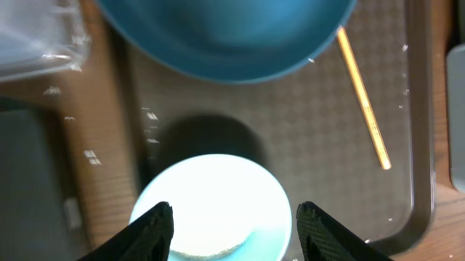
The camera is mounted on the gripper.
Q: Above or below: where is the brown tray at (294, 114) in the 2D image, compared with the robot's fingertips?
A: Above
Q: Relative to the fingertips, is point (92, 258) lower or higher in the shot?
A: Lower
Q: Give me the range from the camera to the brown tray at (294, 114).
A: 23 cm
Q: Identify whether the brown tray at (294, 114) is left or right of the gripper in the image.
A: Right
